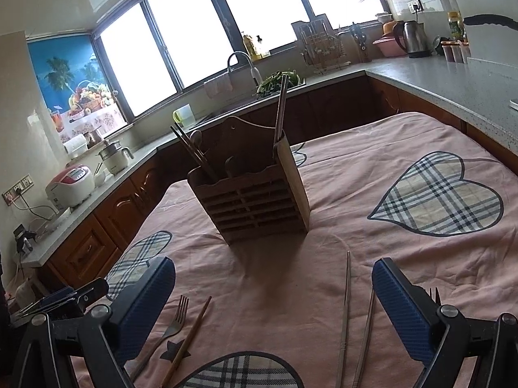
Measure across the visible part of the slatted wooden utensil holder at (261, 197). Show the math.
True size ≈ 18.7 cm
Edges: (224, 121), (264, 235)
Size in the image = √((264 − 224)² + (235 − 121)²) = 121 px
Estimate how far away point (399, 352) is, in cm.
16.2
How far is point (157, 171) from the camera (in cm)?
155.7
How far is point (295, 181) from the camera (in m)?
0.360
